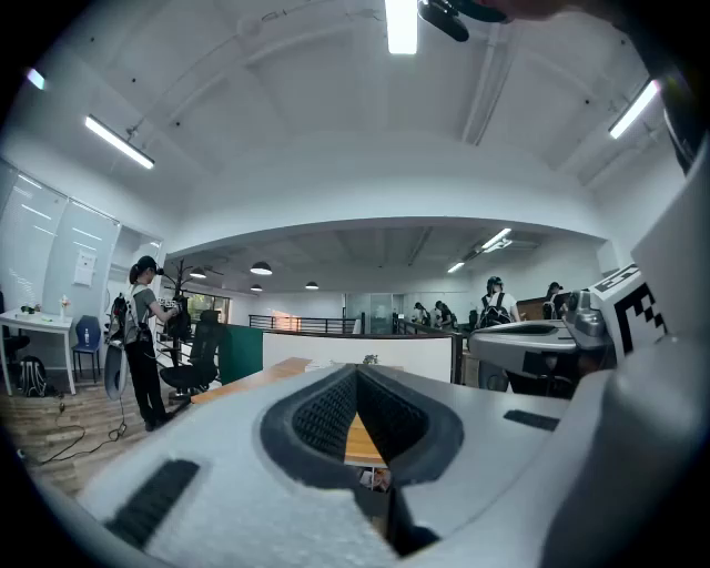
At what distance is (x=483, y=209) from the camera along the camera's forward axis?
1.496 meters

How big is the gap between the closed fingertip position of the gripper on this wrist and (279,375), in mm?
1143

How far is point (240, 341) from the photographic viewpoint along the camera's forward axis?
160.2cm

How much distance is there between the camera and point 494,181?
60.55 inches

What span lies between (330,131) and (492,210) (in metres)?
2.491

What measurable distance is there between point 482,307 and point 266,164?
3495 mm

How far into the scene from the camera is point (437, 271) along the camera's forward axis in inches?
241.08

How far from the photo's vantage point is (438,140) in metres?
1.739

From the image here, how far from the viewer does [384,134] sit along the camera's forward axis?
187.3 centimetres

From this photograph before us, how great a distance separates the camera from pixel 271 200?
197.2 cm

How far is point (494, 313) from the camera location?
4.184 feet

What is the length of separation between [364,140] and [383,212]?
128.1cm

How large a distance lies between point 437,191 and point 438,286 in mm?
5101

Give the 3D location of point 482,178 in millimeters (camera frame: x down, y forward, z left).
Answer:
(-1291, 1570, -1586)

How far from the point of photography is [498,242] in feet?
11.113

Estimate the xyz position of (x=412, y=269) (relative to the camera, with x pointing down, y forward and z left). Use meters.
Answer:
(-0.509, 6.263, -2.255)

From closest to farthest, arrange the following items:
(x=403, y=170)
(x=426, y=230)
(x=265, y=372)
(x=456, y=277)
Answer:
(x=265, y=372), (x=403, y=170), (x=426, y=230), (x=456, y=277)

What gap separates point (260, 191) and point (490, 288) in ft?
10.495

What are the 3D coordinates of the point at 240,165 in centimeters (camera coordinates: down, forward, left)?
(-205.7, 226.0, 200.5)

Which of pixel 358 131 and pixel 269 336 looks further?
pixel 358 131

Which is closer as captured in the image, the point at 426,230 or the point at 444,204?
the point at 444,204

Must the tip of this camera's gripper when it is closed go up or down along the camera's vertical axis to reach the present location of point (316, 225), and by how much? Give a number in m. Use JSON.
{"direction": "up", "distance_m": 0.691}

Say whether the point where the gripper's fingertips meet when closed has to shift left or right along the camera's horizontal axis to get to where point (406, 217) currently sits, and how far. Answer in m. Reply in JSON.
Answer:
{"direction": "right", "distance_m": 0.534}

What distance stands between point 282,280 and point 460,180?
667.3 cm

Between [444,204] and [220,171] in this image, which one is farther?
[220,171]

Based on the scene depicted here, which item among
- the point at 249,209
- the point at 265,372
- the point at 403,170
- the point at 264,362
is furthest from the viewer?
the point at 249,209

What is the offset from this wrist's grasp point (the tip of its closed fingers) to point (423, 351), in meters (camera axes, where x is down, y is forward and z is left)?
(0.533, 1.191, -0.580)
